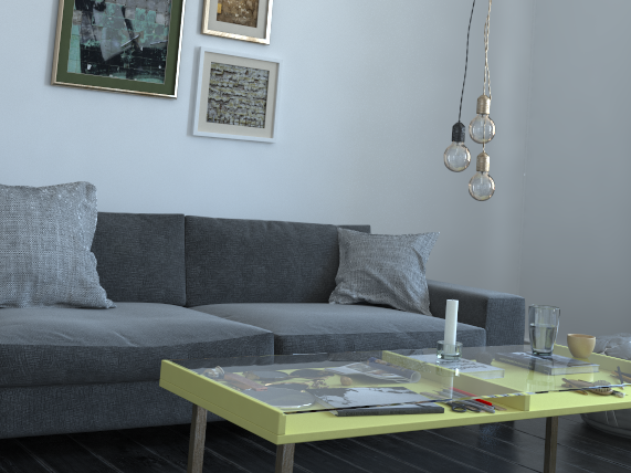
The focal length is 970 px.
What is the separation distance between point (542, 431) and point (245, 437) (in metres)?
1.15

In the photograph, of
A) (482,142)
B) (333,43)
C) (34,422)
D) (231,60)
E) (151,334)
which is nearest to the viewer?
(482,142)

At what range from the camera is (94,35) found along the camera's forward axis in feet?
13.7

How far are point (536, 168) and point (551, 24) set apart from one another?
83 cm

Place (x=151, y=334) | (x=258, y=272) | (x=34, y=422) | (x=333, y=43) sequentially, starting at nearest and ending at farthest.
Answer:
(x=34, y=422)
(x=151, y=334)
(x=258, y=272)
(x=333, y=43)

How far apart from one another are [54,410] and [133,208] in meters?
1.44

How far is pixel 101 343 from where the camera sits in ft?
10.2

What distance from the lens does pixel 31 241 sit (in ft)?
11.2

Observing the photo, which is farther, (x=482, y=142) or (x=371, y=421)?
(x=482, y=142)

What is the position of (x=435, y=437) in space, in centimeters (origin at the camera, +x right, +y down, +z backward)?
(44, 72, -363)

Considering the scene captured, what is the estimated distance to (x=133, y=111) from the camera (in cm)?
429

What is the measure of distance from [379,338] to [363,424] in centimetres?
144

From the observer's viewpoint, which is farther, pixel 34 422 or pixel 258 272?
pixel 258 272

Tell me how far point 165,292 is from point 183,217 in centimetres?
32

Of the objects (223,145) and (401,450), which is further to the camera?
(223,145)

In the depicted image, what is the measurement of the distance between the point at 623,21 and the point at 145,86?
2.50 metres

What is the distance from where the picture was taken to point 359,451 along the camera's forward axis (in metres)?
3.37

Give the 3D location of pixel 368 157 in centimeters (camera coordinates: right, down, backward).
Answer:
(27, -40, -497)

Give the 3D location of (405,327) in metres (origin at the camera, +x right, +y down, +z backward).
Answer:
(0.34, 0.34, -3.73)

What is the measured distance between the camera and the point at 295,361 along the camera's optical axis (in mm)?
9978

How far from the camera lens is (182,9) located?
4.35 meters

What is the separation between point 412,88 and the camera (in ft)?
16.7

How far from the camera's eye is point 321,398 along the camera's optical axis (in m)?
9.30
